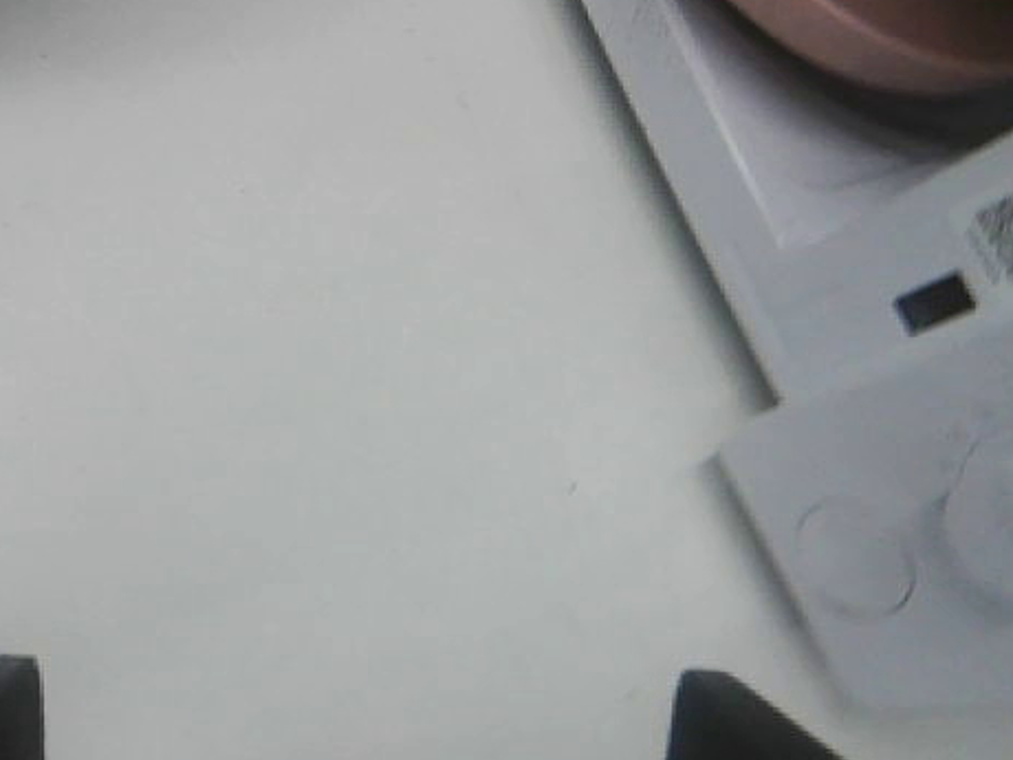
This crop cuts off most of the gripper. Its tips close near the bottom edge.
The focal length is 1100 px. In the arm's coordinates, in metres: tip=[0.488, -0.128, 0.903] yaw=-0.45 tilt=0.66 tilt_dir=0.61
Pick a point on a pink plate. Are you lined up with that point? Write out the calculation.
Pink plate: pixel (897, 12)
Where the gripper would land if lowered vertically: (121, 707)
Error right in the image ≈ 0.237 m
Error up in the image ≈ 0.221 m
Image right, in the arm's axes = (cos(yaw), sin(yaw)) = (cos(-0.45), sin(-0.45)) = (0.900, -0.435)
Image up, in the arm's axes = (-sin(yaw), cos(yaw)) = (0.435, 0.900)
Move = error right × image right + error up × image up = 0.237 × (0.900, -0.435) + 0.221 × (0.435, 0.900) = (0.309, 0.096) m
Goal = tip + move = (0.488, -0.128) + (0.309, 0.096) = (0.797, -0.032) m
Distance to move = √(0.309² + 0.096²) = 0.324 m
Lined up (within 0.02 m)? 0.324 ≥ 0.02, so no
